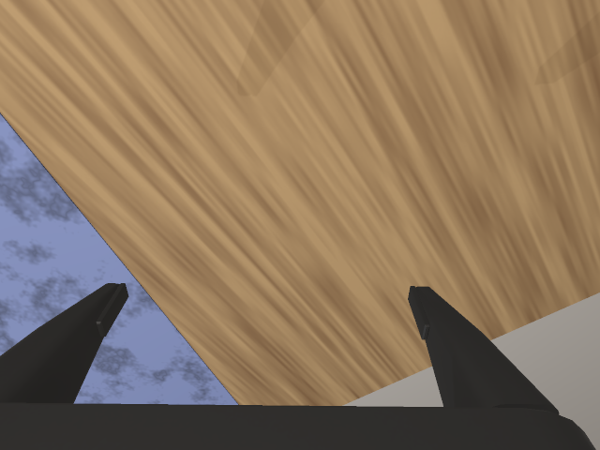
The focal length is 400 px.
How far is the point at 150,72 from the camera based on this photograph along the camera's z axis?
5.33 inches

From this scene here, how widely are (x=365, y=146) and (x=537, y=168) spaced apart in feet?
0.23

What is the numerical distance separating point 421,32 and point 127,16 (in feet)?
0.31

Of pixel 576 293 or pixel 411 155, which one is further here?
pixel 576 293

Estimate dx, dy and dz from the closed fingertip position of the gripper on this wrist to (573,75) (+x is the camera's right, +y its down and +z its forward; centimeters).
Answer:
(10.6, -7.3, 1.4)

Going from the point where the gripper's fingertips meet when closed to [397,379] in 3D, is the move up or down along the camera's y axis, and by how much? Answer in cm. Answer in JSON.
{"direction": "down", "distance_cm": 6.4}

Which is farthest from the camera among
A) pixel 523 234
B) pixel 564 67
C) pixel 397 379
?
pixel 397 379

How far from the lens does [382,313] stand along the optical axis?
19.4cm

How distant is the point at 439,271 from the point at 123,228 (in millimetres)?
140

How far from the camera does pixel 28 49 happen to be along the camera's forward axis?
0.13 meters

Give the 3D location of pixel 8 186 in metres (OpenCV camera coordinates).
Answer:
(-0.113, -0.015, 0.154)

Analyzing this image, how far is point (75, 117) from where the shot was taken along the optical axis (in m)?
0.14

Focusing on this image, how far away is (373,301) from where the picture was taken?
19.0 centimetres

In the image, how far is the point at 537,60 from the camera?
13.7cm

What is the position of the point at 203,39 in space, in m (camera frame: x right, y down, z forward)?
(-0.032, -0.061, 0.131)

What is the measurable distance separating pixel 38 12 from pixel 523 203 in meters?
0.19

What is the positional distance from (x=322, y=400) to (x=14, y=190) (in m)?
0.18

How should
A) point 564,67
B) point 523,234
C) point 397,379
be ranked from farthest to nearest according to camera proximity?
1. point 397,379
2. point 523,234
3. point 564,67

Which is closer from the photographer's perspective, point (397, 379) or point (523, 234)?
point (523, 234)

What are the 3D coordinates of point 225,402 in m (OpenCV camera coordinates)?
(-0.042, 0.100, 0.225)

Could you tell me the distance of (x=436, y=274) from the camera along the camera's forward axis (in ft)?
0.60

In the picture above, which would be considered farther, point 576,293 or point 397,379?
point 397,379

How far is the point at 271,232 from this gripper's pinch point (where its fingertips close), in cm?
4.7

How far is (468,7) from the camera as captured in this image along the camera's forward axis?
0.421ft

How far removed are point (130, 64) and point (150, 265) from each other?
0.08 meters

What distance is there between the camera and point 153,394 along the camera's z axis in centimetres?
21.9
